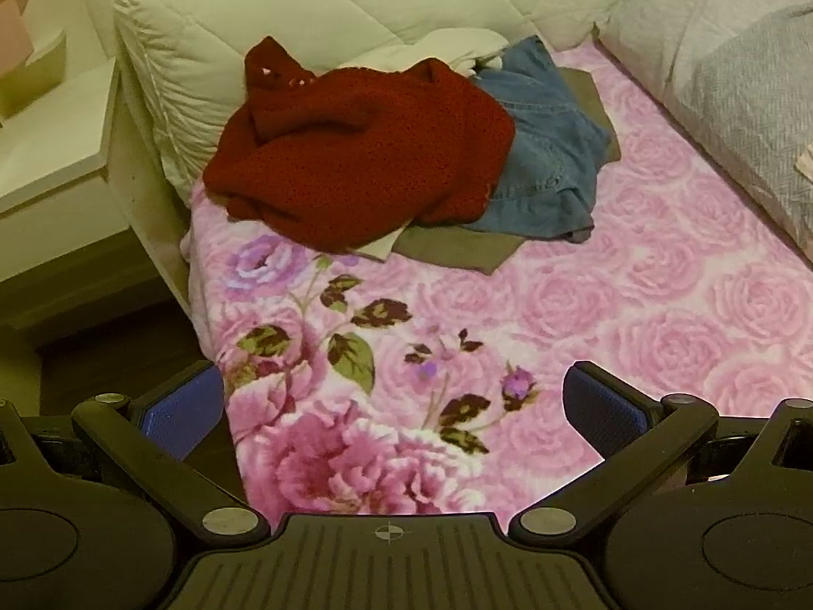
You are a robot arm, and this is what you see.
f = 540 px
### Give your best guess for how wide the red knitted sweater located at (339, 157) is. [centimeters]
Somewhere near 23.5 cm.

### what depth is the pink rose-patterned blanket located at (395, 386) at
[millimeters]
Estimated at 528 mm.

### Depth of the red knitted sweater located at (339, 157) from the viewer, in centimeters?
Roughly 64.3 cm.

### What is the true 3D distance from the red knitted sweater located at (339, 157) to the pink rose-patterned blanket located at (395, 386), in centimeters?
Looks like 27.7 cm.

